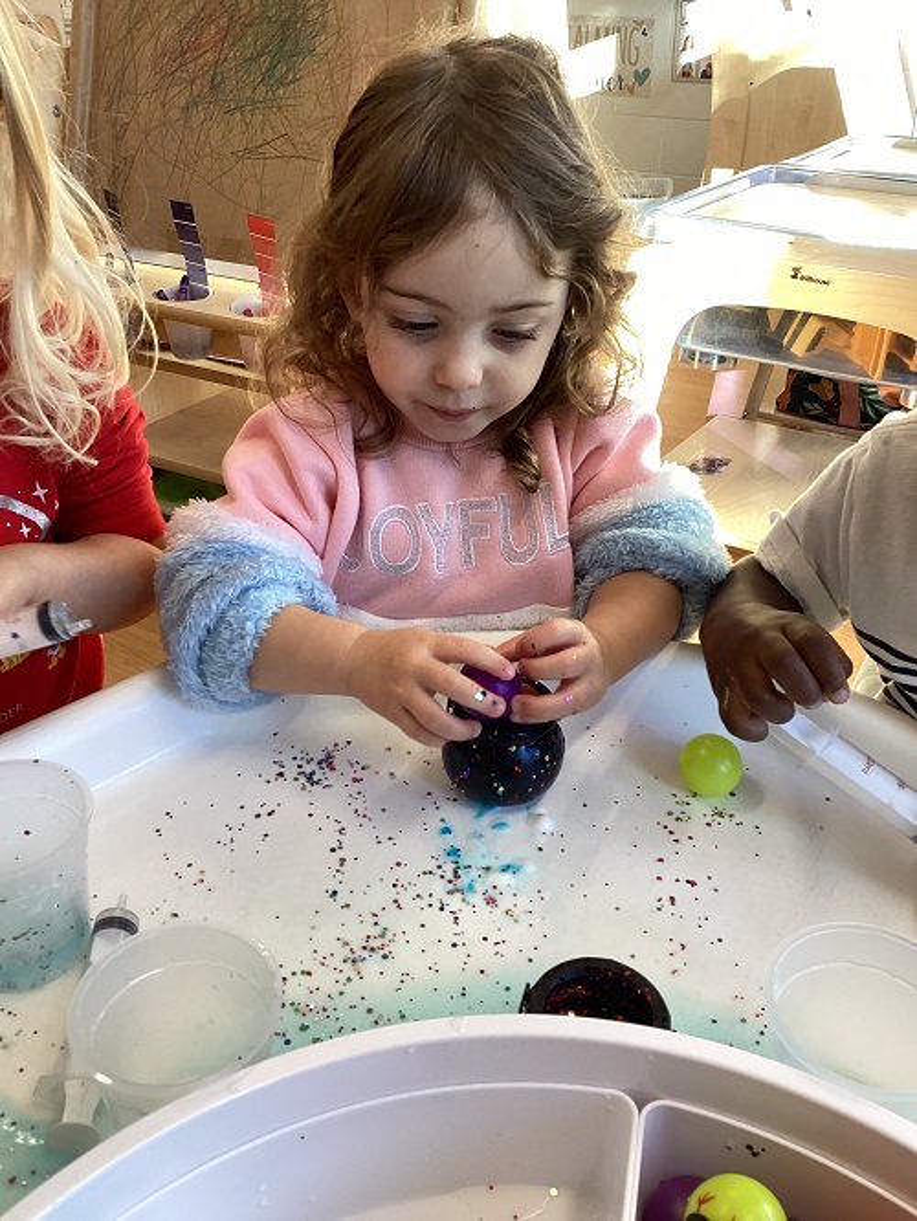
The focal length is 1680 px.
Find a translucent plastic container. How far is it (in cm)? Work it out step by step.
Location: (171, 1014)
Endpoints: (83, 1067), (270, 957)
Apparent size = sqrt((270 - 83)**2 + (1067 - 957)**2) = 217 px
True size ~ 8.9 cm
Depth = focal length * true size / apparent size = 1680 * 8.9 / 217 = 68.9 cm
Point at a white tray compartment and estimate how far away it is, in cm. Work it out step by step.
Location: (424, 1161)
Endpoints: (98, 1220), (633, 1139)
Apparent size = sqrt((633 - 98)**2 + (1220 - 1139)**2) = 541 px
True size ~ 21.0 cm
Depth = focal length * true size / apparent size = 1680 * 21.0 / 541 = 65.2 cm
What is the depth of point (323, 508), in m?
0.952
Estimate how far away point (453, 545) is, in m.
0.991
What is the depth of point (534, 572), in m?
0.985
